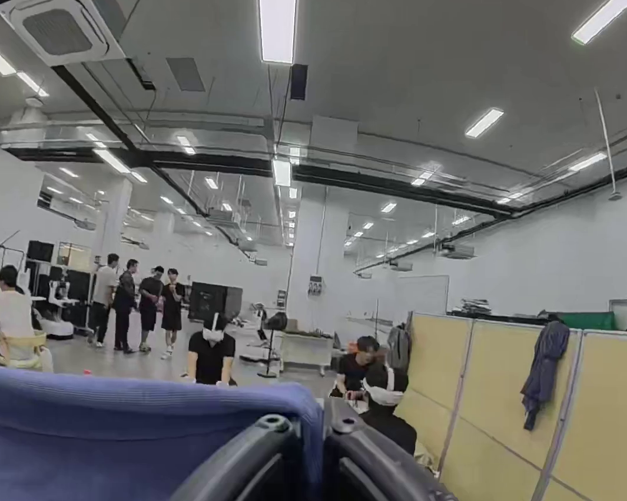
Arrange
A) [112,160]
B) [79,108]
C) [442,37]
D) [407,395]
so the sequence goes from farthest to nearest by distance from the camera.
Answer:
1. [79,108]
2. [112,160]
3. [442,37]
4. [407,395]

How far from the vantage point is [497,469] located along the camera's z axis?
1368mm

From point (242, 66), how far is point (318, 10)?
1.901 meters

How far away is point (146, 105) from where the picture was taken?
6.675 metres

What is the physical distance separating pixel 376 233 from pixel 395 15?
517.3 centimetres

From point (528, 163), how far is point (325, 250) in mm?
5606

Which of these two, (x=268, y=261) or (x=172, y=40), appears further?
(x=268, y=261)

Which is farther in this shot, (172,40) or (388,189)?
(388,189)

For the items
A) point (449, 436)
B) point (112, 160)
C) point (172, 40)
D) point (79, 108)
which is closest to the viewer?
point (449, 436)

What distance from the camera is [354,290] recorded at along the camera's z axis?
6870 mm

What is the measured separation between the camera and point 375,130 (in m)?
7.122

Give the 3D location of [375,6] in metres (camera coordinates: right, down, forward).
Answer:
(0.823, -3.349, 3.746)

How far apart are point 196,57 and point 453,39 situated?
4.290m

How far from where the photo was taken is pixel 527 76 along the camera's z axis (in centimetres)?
432.2

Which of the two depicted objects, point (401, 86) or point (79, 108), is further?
point (79, 108)

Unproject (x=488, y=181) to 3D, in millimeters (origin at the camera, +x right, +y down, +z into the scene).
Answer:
(4359, -1737, 7515)

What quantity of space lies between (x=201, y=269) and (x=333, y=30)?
5.774m

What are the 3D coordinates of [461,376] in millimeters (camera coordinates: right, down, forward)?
(1014, 862, 2046)

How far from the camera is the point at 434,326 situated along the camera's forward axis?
2586mm

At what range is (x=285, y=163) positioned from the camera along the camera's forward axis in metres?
5.047

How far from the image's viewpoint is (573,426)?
990 mm

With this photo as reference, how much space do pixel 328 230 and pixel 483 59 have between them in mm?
4237

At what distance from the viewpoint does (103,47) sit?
2.214 meters
